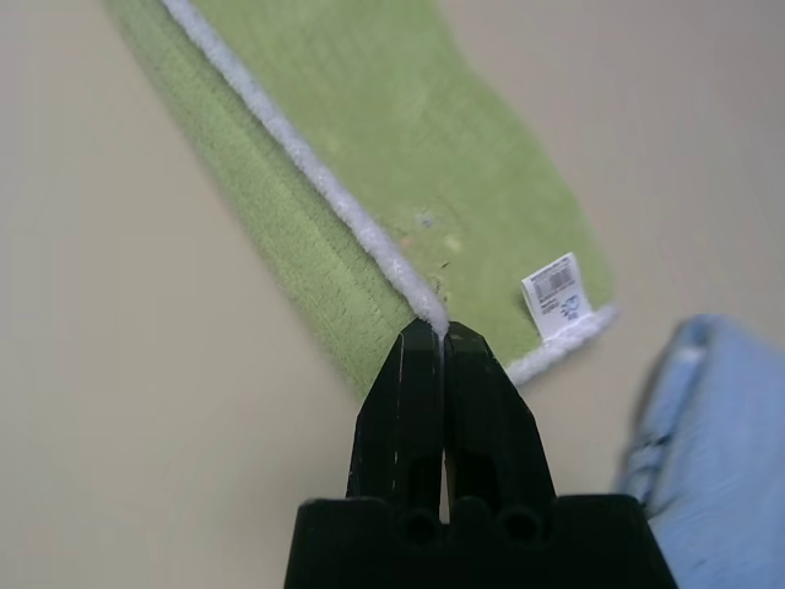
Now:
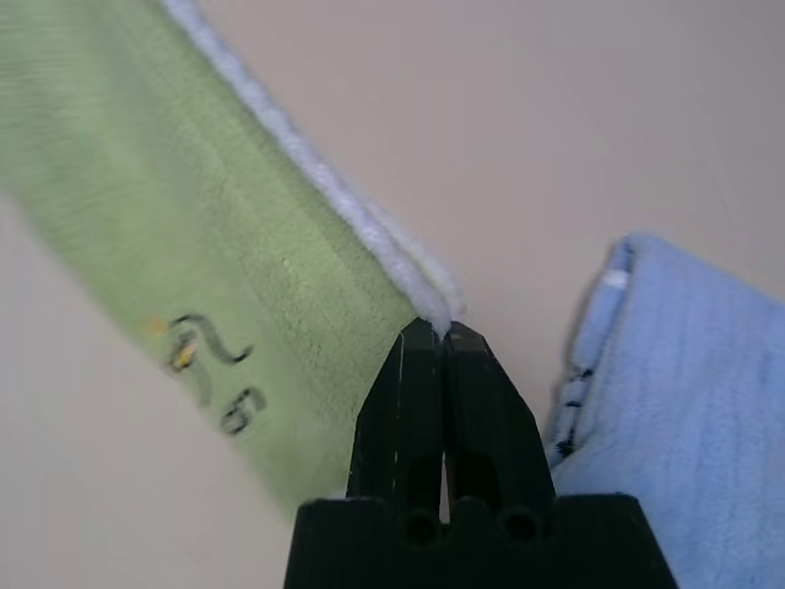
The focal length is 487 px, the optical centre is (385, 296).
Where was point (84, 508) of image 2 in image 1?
[177, 498]
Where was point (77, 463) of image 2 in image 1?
[176, 454]
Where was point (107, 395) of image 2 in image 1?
[209, 395]
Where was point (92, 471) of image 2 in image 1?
[188, 464]
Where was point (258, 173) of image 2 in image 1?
[381, 213]
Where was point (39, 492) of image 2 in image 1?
[141, 476]
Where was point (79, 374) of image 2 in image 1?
[186, 371]
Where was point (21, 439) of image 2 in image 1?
[130, 424]
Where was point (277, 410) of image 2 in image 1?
hidden
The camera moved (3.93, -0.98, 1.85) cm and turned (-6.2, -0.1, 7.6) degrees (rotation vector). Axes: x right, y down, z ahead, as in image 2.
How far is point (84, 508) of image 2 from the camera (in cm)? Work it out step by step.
Same point in image 1: (177, 498)
Lens distortion: small
Corrected for the turn = (177, 498) rotated by (6.2, 0.1, -7.6) degrees = (210, 463)
Shift in x = 210 - 84 = 126 px
Pixels from centre = 210 - 385 = -175 px
Depth = (focal length × move right - pixels from centre × move ahead) / shift = (487 × 3.93 - (-175) × 1.85) / 126 = (1913.91 - (-323.75)) / 126 = 2237.66 / 126 = 17.8 cm
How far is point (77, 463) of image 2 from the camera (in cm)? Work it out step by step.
Same point in image 1: (176, 454)
Lens distortion: small
Corrected for the turn = (176, 454) rotated by (6.2, 0.1, -7.6) degrees = (202, 423)
Shift in x = 202 - 77 = 125 px
Pixels from centre = 202 - 385 = -183 px
Depth = (focal length × move right - pixels from centre × move ahead) / shift = (487 × 3.93 - (-183) × 1.85) / 125 = (1913.91 - (-338.55)) / 125 = 2252.46 / 125 = 18.0 cm
